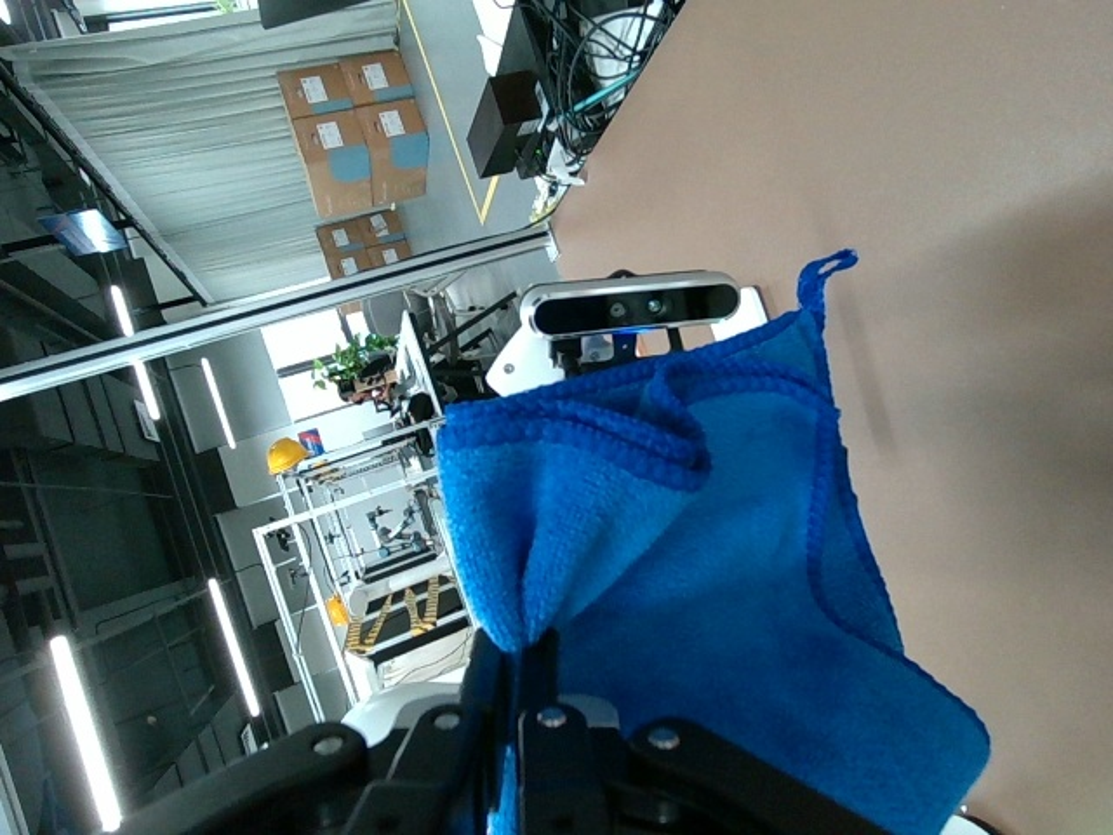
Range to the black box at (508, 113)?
42.0 in.
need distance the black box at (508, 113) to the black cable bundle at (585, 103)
6.7 in.
